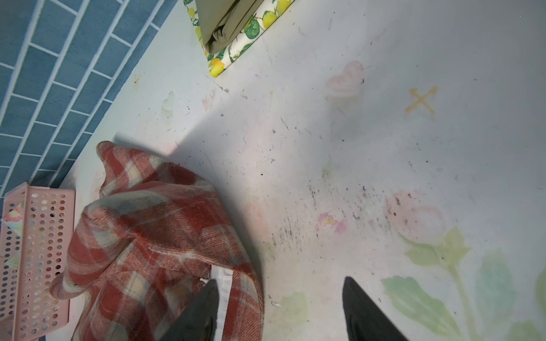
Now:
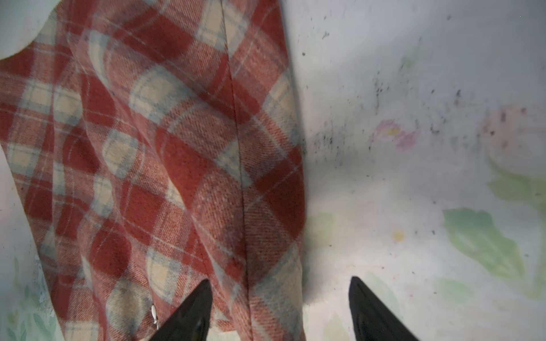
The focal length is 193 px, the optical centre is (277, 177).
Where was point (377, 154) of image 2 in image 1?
[323, 240]
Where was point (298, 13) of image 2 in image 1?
[254, 149]
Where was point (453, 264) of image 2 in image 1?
[403, 328]
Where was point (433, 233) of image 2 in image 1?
[380, 300]
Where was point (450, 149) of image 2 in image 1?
[370, 230]
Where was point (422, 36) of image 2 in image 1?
[330, 153]
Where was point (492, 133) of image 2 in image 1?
[395, 214]
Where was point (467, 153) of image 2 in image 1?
[383, 231]
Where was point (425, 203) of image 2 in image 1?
[366, 275]
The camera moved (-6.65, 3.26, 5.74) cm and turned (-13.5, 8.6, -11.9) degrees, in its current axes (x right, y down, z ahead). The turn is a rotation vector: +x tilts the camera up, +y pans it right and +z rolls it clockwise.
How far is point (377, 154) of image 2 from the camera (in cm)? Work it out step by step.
Same point in image 1: (323, 240)
Lens distortion: small
Without the rotation = (323, 240) rotated by (13.5, -8.6, 11.9) degrees = (283, 197)
Disparity in x = 283 - 377 = -94 px
Pixels from centre = 283 - 277 = 6 px
Depth = (focal length * move right - pixels from centre * move ahead) / disparity = (193 * (-6.65) - 6 * 5.74) / (-94) = (-1283.45 - 34.44) / (-94) = -1317.89 / (-94) = 14.0 cm
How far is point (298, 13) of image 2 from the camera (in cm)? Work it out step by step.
Same point in image 1: (254, 149)
Lens distortion: small, but non-square pixels can throw off triangulation
Estimated depth ~ 15.9 cm
